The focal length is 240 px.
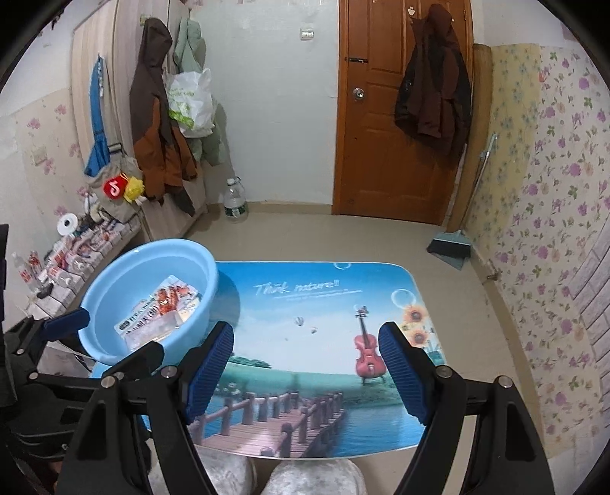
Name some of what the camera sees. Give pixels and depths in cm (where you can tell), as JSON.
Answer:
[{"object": "water bottle", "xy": [235, 202]}, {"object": "basin", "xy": [114, 282], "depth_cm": 32.4}, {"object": "dustpan", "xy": [450, 248], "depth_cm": 129.7}, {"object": "door", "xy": [375, 133], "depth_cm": 129.9}]

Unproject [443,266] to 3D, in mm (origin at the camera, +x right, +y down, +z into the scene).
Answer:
(873, 32, 1299)

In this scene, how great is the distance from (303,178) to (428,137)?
2.939 ft

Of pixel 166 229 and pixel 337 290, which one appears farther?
pixel 166 229

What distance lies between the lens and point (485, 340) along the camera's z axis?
874 millimetres

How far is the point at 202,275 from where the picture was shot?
0.355m

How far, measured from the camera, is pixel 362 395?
0.874 ft

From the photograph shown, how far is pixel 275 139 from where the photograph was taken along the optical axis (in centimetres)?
140.6

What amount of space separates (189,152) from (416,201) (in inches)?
60.89

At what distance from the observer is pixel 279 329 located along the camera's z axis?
1.165 feet

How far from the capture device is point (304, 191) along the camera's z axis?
1.652m

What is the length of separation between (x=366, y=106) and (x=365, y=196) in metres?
0.649

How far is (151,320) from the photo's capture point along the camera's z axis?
1.021ft

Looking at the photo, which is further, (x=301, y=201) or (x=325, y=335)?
(x=301, y=201)

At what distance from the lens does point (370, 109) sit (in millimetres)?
1199

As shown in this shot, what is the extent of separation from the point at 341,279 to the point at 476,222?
4.586ft

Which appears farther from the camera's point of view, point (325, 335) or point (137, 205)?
point (137, 205)

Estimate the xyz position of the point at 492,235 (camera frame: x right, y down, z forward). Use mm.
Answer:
(1150, -156, 1088)
